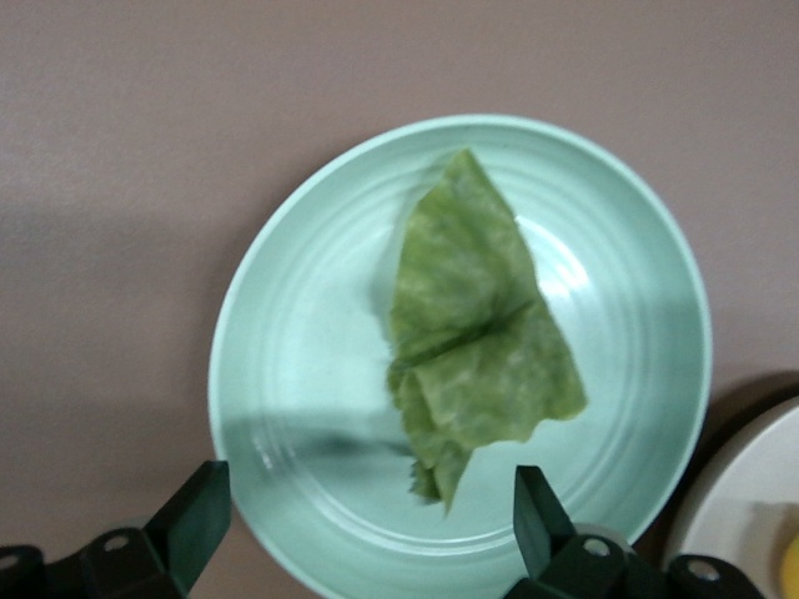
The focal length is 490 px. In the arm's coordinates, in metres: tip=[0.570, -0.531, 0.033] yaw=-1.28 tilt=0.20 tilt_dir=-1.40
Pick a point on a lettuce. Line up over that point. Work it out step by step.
Lettuce: at (473, 337)
Spot straight below the gripper: (361, 449)
Gap right in the image ≈ 0.044 m
Gap up in the image ≈ 0.046 m
Image right, in the arm's axes = (cos(yaw), sin(yaw)) = (cos(-1.28), sin(-1.28)) = (0.287, -0.958)
Image up, in the arm's axes = (-sin(yaw), cos(yaw)) = (0.958, 0.287)
Move = gap right · image right + gap up · image up = 0.044 · (0.287, -0.958) + 0.046 · (0.958, 0.287) = (0.057, -0.029) m
New position = tip + move = (0.570, -0.531) + (0.057, -0.029) = (0.627, -0.560) m
Length of the move = √(0.057² + (-0.029)²) = 0.064 m
Lined up before the move (within 0.02 m)? 0.064 ≥ 0.02, so no
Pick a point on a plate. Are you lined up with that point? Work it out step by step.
Plate: at (311, 337)
Spot straight below the gripper: (361, 449)
Gap right in the image ≈ -0.018 m
Gap up in the image ≈ 0.048 m
Image right, in the arm's axes = (cos(yaw), sin(yaw)) = (cos(-1.28), sin(-1.28)) = (0.287, -0.958)
Image up, in the arm's axes = (-sin(yaw), cos(yaw)) = (0.958, 0.287)
Move = gap right · image right + gap up · image up = -0.018 · (0.287, -0.958) + 0.048 · (0.958, 0.287) = (0.041, 0.031) m
New position = tip + move = (0.570, -0.531) + (0.041, 0.031) = (0.611, -0.500) m
Length of the move = √(0.041² + 0.031²) = 0.051 m
Lined up (within 0.02 m)? 0.051 ≥ 0.02, so no
